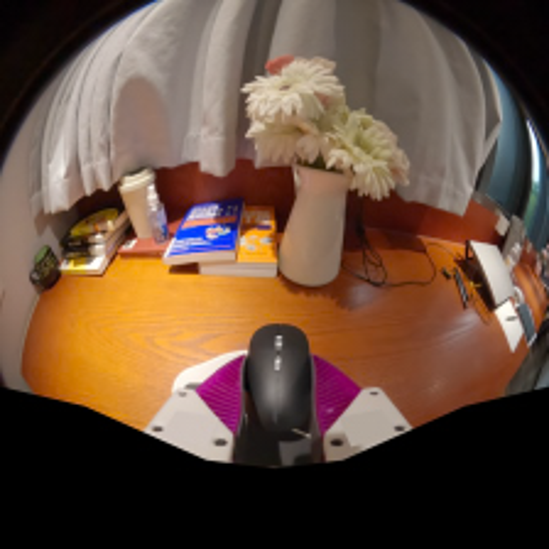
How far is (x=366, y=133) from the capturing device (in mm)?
201

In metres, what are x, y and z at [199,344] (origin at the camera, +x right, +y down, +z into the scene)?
(-0.115, 0.108, 0.303)

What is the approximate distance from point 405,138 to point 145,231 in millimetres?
602

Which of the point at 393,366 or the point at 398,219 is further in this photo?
the point at 398,219

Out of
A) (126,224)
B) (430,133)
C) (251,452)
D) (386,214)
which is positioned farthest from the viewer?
(386,214)

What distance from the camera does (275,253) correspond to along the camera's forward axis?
0.410 m

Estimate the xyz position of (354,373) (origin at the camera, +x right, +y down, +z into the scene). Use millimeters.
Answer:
(119, 150, 281)

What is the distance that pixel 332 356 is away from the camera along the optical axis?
30.2 centimetres

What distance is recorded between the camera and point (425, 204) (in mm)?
525

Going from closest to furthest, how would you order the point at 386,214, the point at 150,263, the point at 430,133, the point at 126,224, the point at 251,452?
the point at 251,452
the point at 430,133
the point at 150,263
the point at 126,224
the point at 386,214

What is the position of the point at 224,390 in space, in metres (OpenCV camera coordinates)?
(-0.027, 0.063, 0.101)

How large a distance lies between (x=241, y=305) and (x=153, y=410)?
23.2cm

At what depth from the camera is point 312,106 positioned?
0.166 meters

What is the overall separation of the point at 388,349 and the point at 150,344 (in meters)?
0.393

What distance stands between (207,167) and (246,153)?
0.136 m

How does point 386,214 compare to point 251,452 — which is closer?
point 251,452

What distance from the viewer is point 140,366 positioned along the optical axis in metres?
0.259

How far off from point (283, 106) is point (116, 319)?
0.420 metres

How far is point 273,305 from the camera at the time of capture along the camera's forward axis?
36.8 cm

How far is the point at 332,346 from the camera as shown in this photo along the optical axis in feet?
1.033

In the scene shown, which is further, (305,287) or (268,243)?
(268,243)

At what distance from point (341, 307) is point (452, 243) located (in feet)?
2.091

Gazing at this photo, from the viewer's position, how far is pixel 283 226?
0.530 m
